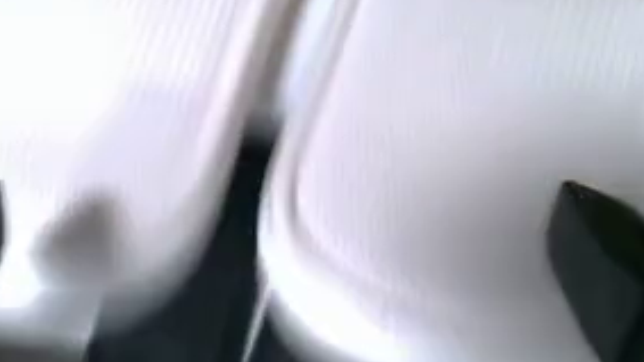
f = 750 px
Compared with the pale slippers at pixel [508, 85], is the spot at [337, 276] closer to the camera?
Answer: Yes
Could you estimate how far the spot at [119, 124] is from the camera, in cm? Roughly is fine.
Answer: About 17 centimeters
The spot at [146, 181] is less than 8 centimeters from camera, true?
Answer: No
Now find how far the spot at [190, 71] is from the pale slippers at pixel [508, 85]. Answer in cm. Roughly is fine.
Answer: About 7 centimeters
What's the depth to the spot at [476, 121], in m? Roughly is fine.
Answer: About 0.17 meters
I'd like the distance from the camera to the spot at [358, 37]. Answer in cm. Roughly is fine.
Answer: About 18 centimeters
